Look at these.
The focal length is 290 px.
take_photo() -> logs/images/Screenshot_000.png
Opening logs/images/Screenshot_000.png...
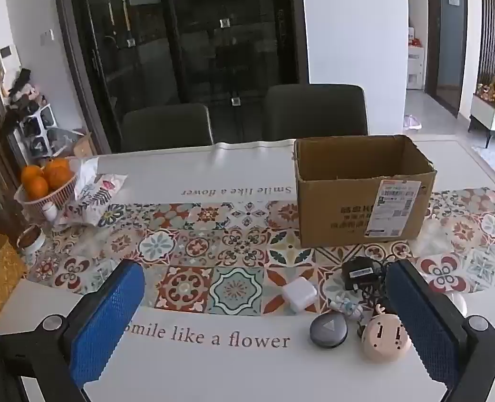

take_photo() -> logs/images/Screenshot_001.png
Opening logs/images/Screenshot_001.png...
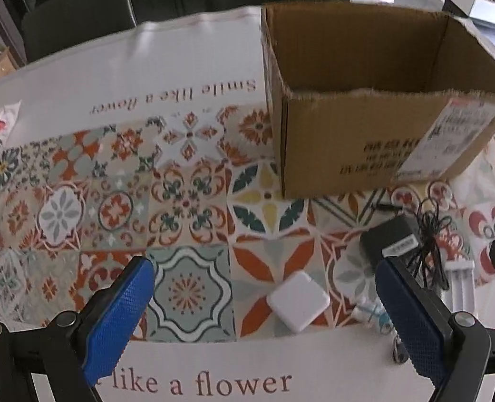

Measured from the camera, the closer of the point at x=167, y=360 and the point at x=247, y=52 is the point at x=167, y=360.
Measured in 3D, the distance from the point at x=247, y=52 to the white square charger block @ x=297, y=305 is forty centimetres.
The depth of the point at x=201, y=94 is forty-one centimetres.
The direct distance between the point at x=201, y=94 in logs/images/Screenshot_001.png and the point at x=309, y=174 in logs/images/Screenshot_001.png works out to twenty-three centimetres.
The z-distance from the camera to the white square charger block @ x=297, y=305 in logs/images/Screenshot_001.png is twenty-four centimetres.
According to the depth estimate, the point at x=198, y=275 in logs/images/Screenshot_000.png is fifty-two centimetres from the camera.
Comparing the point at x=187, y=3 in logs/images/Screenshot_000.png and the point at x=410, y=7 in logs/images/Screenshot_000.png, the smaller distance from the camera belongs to the point at x=187, y=3 in logs/images/Screenshot_000.png.
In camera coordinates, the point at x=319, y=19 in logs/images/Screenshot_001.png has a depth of twenty-six centimetres.
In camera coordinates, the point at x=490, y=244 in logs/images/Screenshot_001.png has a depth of twenty-six centimetres.
